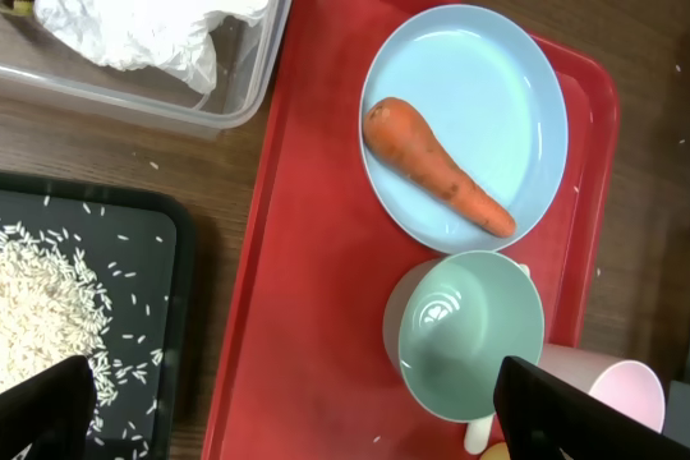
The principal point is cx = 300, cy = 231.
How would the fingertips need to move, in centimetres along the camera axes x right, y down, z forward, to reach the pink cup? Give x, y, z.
(20.8, 6.3, 17.4)
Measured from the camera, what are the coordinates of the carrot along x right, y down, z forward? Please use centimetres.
(6.7, -6.0, 27.0)
